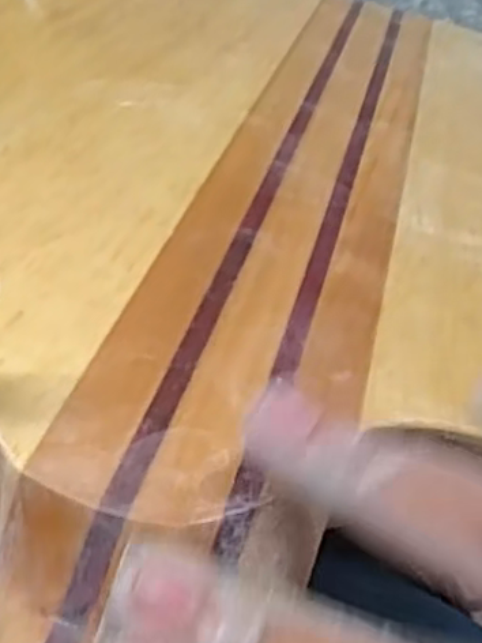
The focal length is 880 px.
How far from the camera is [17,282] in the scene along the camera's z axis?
0.201 meters

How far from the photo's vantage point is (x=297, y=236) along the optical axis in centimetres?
24.9

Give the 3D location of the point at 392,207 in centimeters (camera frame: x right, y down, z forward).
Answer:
(4.6, -3.5, 27.6)

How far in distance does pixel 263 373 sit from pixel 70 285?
50mm

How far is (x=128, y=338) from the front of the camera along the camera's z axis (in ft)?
0.640

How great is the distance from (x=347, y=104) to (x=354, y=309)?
0.141 m

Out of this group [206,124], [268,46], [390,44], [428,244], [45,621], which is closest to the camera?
[45,621]

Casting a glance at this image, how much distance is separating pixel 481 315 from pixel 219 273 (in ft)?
0.230

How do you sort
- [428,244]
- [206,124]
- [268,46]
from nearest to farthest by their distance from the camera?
[428,244] → [206,124] → [268,46]

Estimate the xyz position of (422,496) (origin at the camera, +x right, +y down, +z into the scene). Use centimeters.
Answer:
(2.8, 2.7, 14.1)

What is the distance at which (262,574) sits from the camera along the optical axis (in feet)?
0.524

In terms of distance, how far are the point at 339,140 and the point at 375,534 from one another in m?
0.193

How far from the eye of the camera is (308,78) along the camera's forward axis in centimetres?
35.4

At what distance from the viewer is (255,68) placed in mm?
351

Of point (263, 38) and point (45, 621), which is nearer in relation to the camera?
point (45, 621)

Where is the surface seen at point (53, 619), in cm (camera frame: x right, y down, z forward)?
(-3.2, 5.1, 14.9)

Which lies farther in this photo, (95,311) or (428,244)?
(428,244)

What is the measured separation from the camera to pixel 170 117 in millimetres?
296

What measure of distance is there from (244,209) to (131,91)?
81 millimetres

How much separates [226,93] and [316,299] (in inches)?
5.00

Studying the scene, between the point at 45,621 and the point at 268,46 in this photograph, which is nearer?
the point at 45,621

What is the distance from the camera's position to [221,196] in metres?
0.257

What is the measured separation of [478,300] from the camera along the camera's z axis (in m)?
0.244
